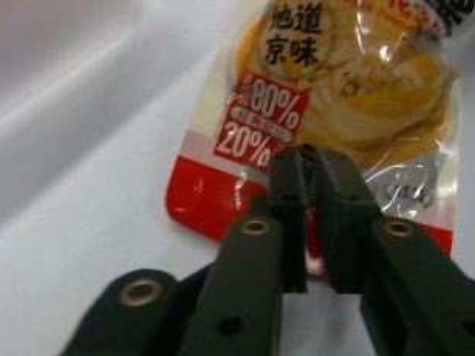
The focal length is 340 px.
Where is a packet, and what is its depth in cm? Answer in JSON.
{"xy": [333, 76], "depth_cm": 10.0}
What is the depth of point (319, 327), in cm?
10.4
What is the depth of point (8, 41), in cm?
11.3
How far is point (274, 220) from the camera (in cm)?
7.3
